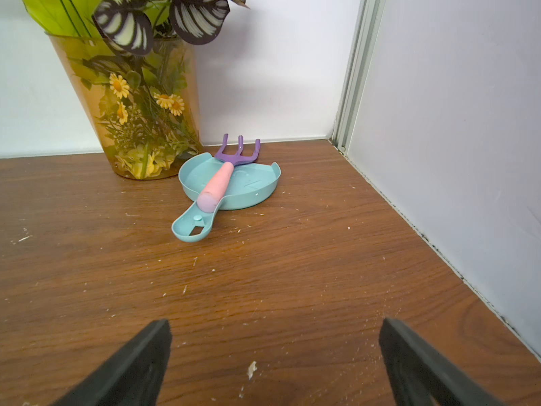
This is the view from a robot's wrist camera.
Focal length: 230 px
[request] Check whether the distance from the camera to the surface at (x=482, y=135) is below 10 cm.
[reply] Nope.
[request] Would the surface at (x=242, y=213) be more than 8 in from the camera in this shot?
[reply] Yep.
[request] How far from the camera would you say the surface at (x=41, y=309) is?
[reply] 19.7 cm.
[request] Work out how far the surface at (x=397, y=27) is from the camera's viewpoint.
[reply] 36.9 cm.
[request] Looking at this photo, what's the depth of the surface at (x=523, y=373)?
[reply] 17.7 cm.
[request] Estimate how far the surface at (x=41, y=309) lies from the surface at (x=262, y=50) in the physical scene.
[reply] 45.5 cm.
